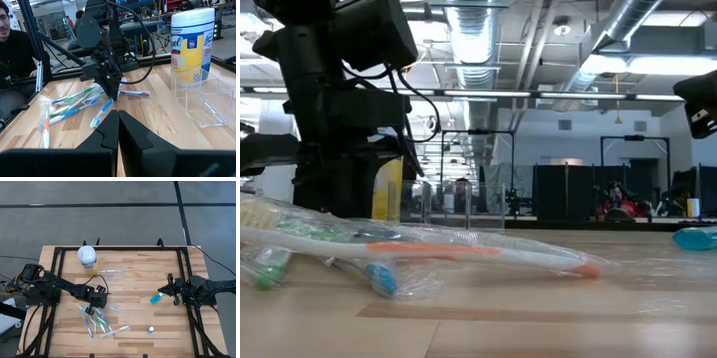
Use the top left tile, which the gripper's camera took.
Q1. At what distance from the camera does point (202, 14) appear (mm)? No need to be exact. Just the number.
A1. 432

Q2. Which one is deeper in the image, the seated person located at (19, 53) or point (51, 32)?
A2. point (51, 32)

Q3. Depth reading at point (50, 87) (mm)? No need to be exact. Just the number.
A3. 680

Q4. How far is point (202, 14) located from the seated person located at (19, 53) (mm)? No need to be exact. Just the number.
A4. 845

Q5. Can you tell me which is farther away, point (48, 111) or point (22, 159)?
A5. point (48, 111)

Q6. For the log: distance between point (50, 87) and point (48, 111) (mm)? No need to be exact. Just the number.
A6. 255

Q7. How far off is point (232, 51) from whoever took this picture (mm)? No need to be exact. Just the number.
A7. 3422

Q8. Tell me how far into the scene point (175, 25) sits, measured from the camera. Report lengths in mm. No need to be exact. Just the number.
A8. 461

